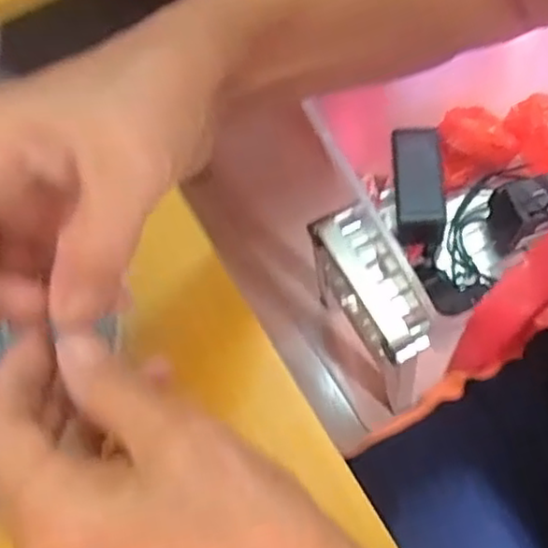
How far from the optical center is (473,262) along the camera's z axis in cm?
72.7

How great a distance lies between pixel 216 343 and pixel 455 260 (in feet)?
1.398

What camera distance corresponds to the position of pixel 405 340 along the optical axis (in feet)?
2.320

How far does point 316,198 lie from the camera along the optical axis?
3.024 ft

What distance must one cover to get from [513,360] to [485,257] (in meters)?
0.303

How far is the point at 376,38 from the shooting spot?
0.351 m

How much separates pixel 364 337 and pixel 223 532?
2.415ft

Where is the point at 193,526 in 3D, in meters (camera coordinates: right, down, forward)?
(-0.022, 0.074, 0.203)

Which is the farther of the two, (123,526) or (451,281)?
(451,281)

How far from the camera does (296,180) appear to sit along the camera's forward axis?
0.902 meters

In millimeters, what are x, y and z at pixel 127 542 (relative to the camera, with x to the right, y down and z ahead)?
(-40, 77, 201)

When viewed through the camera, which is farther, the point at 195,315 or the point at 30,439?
the point at 195,315

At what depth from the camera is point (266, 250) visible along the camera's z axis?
932 millimetres

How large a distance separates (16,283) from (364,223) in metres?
0.555

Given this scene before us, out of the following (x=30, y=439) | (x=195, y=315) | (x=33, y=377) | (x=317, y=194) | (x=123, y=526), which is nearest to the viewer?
(x=123, y=526)

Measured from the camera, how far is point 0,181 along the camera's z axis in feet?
0.859

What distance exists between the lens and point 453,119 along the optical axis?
0.763 meters

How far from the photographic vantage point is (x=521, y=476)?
38.9cm

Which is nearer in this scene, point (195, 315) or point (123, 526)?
point (123, 526)

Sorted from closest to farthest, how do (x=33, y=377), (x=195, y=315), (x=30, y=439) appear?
1. (x=30, y=439)
2. (x=33, y=377)
3. (x=195, y=315)

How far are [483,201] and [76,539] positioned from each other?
2.103 ft

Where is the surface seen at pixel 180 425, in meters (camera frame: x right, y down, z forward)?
(-0.028, 0.049, 0.226)

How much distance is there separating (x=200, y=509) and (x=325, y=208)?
745 mm
